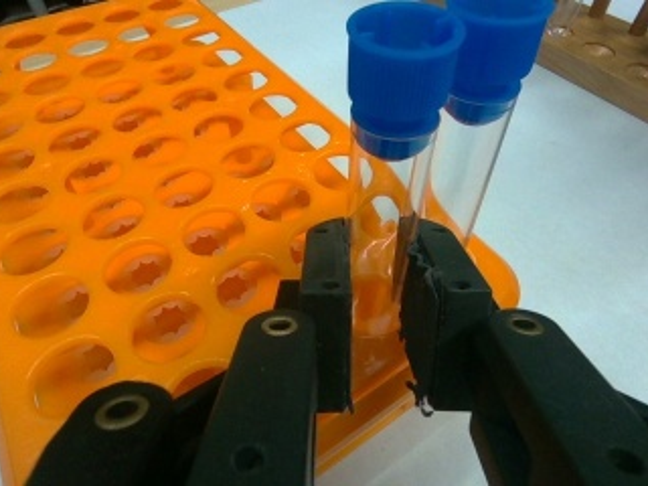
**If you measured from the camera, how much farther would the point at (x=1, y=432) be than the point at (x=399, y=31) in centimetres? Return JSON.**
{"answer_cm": 3.9}

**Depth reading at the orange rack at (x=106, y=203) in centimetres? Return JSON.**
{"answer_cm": 13.8}

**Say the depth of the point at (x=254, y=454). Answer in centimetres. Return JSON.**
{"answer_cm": 4.9}

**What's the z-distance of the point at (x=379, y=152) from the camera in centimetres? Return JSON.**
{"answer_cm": 6.1}

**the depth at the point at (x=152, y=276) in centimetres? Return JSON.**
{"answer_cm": 12.3}

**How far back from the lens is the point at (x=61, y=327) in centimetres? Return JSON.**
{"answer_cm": 11.1}

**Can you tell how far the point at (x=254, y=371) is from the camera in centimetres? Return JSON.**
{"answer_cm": 6.1}

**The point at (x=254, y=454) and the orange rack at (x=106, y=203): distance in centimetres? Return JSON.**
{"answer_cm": 11.3}

